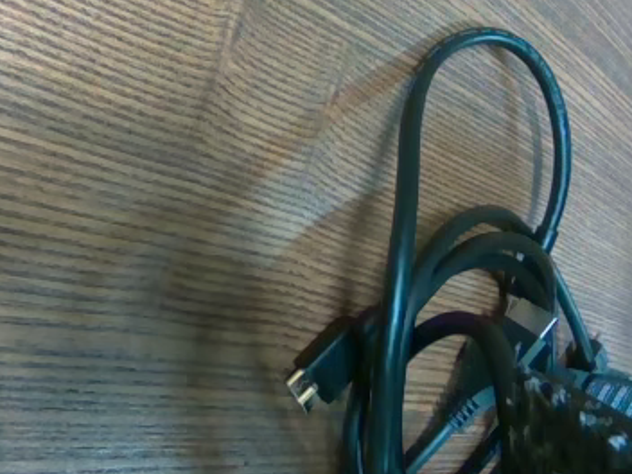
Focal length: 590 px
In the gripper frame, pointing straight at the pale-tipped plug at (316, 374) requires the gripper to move down.
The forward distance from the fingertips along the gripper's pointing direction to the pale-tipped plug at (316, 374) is 51 millimeters.
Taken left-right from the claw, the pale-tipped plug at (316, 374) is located 20 millimeters right.
